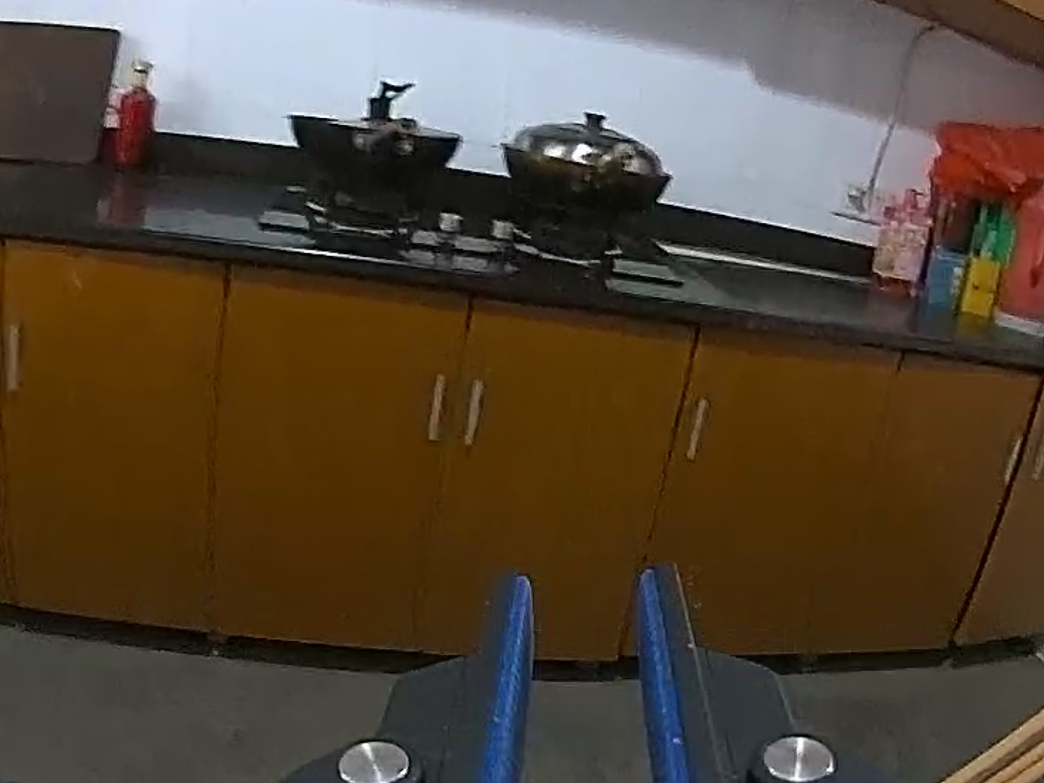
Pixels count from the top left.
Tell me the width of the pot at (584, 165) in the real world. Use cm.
Looks like 17 centimeters.
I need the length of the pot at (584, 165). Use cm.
I'd say 25 centimeters.
